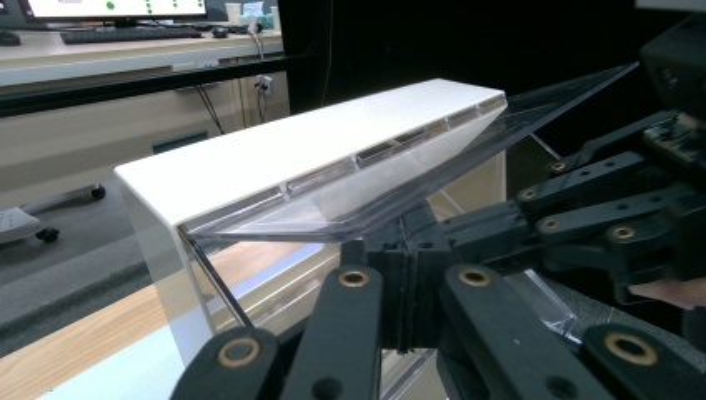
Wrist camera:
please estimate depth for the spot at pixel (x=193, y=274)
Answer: roughly 13 cm
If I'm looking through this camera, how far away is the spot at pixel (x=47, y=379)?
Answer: roughly 36 cm
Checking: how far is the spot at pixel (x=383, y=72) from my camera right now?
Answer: roughly 117 cm
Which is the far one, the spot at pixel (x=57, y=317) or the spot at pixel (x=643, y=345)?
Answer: the spot at pixel (x=57, y=317)
